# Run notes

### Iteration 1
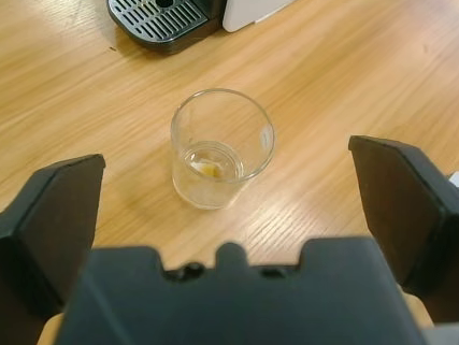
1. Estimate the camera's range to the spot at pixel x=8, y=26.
11.9 in

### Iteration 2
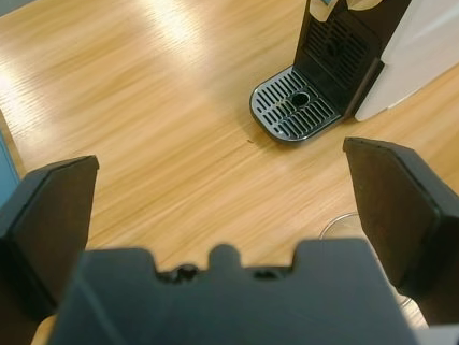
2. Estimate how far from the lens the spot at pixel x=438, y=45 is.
11.5 in
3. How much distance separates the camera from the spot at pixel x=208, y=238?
12.6 in
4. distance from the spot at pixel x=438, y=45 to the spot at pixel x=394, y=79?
1.8 in
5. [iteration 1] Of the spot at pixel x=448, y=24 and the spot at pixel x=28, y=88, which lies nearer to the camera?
the spot at pixel x=28, y=88
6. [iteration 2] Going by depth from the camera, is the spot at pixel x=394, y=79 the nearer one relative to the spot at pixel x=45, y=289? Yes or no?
no

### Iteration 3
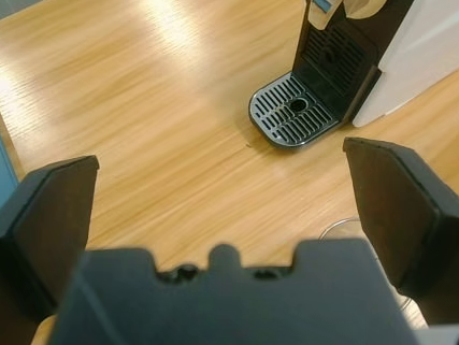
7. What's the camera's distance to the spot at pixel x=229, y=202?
13.3 in
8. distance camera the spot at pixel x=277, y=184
13.6 in
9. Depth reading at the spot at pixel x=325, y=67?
12.6 in
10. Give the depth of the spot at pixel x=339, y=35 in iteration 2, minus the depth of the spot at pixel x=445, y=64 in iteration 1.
-5.1 in

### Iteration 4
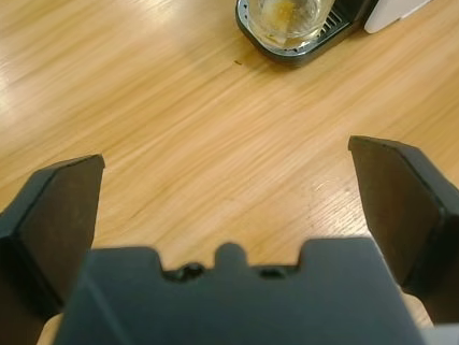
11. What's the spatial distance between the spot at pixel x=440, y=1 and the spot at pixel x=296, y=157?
8.7 in
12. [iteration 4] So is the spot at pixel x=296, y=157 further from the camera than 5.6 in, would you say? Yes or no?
yes
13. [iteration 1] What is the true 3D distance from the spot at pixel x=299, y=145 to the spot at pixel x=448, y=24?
12.5 in
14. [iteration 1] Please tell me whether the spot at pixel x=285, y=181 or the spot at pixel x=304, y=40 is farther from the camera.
the spot at pixel x=304, y=40
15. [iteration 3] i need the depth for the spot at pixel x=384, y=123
14.6 in
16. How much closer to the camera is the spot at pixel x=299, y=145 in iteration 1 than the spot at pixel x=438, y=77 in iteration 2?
2.5 in
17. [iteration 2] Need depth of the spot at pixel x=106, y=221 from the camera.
13.0 in
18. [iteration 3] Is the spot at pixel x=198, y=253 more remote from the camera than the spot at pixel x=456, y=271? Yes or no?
yes
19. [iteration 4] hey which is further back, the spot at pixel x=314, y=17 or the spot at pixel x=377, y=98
the spot at pixel x=377, y=98
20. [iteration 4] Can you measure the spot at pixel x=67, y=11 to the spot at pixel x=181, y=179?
8.0 in
